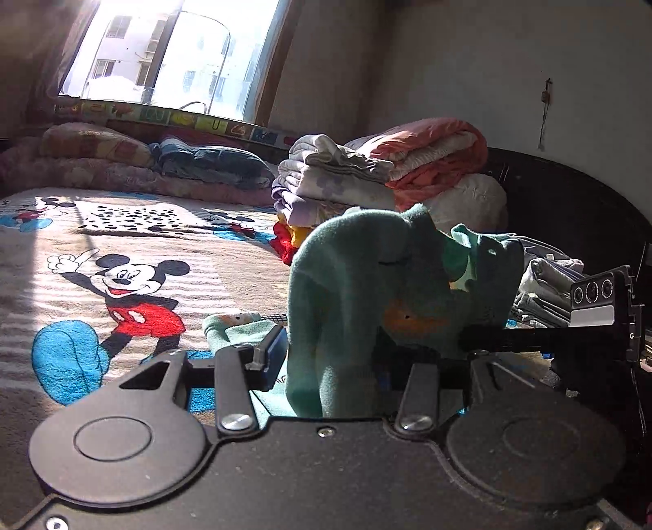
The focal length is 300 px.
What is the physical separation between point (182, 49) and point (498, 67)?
71.21 inches

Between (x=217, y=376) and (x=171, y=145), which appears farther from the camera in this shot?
(x=171, y=145)

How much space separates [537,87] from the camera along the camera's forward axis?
1066 millimetres

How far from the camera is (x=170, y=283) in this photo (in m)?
0.375

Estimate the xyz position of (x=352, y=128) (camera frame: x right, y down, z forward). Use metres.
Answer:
(0.182, -0.980, 2.068)

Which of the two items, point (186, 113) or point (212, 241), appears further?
point (186, 113)

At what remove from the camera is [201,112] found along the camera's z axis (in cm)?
148.9

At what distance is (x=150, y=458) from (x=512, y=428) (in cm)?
7.5

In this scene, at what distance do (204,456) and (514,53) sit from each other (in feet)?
6.264

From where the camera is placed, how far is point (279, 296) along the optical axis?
17.40 inches

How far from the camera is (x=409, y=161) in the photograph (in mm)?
1095

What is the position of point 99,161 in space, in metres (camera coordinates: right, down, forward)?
(-0.927, -0.409, 0.924)

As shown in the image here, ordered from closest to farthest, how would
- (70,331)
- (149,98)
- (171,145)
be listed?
(70,331)
(171,145)
(149,98)

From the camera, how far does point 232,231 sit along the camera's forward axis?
0.741 metres

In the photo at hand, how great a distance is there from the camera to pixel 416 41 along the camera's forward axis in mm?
1660

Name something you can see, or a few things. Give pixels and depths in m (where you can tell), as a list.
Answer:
- Mickey Mouse blanket [135, 285]: 0.344 m
- teal fleece garment [367, 285]

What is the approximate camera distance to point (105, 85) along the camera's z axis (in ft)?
3.664

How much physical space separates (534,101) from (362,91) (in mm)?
1285
